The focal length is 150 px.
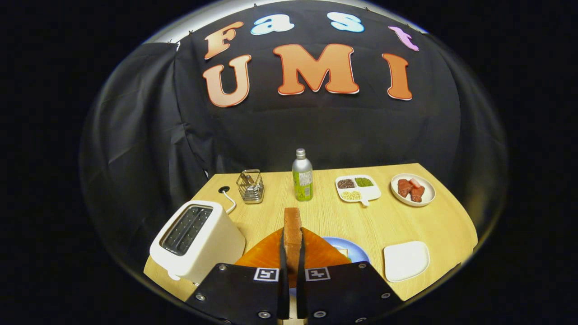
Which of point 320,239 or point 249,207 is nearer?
point 320,239

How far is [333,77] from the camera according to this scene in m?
0.505

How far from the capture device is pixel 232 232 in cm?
27.1

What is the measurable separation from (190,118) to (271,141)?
555mm

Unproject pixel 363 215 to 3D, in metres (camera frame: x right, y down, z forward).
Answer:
(0.220, 0.169, 0.401)

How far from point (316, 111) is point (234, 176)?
1.731 feet

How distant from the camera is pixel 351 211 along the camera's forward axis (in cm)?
42.7

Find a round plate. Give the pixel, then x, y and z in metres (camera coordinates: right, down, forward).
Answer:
(413, 189), at (0.466, 0.094, 0.425)

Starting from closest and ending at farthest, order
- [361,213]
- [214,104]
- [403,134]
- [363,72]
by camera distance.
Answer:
[361,213]
[363,72]
[403,134]
[214,104]

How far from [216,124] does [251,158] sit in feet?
1.045

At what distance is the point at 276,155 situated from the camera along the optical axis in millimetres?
777

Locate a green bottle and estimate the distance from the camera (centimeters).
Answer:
(302,176), 44.3 centimeters

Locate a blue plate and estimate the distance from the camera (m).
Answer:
[354, 249], 0.272 m

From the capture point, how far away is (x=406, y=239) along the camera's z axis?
0.891ft

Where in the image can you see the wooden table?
(433, 221)

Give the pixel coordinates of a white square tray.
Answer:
(406, 260)

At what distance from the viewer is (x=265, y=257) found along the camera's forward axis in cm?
8.4

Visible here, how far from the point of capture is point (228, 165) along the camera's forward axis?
3.001 ft

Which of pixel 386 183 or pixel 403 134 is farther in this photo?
pixel 403 134

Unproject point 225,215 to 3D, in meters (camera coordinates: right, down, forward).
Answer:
(-0.134, 0.108, 0.261)

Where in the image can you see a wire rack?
(251, 186)

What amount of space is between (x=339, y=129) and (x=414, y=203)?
1.593 feet

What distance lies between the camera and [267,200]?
20.51 inches
